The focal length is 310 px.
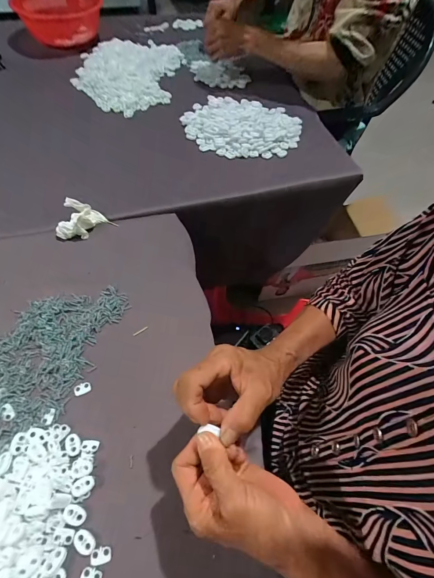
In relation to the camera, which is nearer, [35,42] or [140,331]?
[140,331]

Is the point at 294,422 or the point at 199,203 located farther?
the point at 199,203

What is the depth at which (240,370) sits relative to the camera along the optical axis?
270 mm

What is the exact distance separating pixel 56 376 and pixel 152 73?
2.522ft

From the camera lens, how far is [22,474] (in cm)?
30.8

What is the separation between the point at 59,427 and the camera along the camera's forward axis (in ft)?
1.13

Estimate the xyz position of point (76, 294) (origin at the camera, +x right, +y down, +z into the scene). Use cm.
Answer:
(-19.9, 0.7, 43.4)

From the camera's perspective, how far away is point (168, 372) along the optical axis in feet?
1.35

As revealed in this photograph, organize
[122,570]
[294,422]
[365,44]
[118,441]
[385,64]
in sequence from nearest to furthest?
[122,570]
[118,441]
[294,422]
[365,44]
[385,64]

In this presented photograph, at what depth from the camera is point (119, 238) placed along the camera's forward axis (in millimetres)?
499

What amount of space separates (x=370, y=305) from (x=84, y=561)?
397mm

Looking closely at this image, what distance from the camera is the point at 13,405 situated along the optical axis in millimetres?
353

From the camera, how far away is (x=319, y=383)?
1.336 ft

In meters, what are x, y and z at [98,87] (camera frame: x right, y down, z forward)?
(-0.280, -0.476, 0.725)

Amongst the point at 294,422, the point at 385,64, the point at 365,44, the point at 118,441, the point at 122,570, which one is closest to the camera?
the point at 122,570

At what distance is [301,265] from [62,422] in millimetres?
738

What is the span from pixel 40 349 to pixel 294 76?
0.79 meters

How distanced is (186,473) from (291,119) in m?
0.73

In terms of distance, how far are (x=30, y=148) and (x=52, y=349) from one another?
2.580ft

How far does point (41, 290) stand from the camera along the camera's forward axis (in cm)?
43.1

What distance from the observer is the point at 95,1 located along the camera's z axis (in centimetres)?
84.1

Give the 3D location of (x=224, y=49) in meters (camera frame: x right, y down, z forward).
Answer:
(0.017, -0.546, 0.697)

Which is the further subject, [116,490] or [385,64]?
[385,64]
